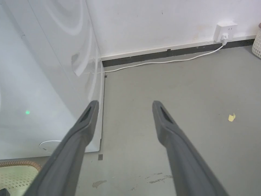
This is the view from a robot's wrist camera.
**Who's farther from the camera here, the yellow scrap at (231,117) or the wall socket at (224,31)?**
The wall socket

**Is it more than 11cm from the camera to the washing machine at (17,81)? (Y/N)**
Y

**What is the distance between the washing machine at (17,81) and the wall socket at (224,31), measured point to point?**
Roughly 92cm

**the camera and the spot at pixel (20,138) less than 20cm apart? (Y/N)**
N

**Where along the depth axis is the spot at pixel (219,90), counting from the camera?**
Roughly 62cm

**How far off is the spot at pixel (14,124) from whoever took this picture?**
Roughly 29cm

